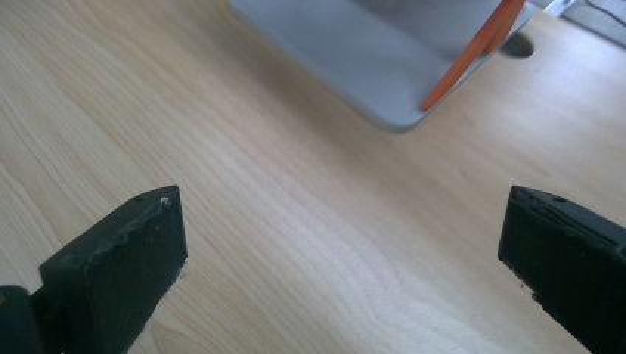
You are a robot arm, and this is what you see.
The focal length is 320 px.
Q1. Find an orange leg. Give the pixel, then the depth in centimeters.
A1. (473, 50), 24.3 cm

